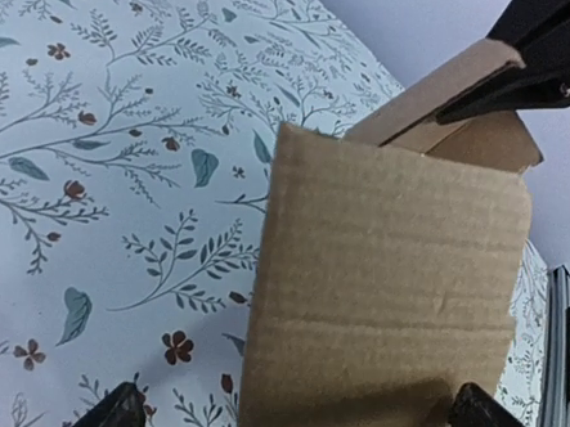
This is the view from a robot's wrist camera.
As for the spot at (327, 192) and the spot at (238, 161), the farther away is the spot at (238, 161).
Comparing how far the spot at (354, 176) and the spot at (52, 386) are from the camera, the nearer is the spot at (354, 176).
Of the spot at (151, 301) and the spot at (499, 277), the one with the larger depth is the spot at (151, 301).
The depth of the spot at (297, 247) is 0.083 meters.
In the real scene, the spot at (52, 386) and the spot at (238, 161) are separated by 0.192 meters, point to point.
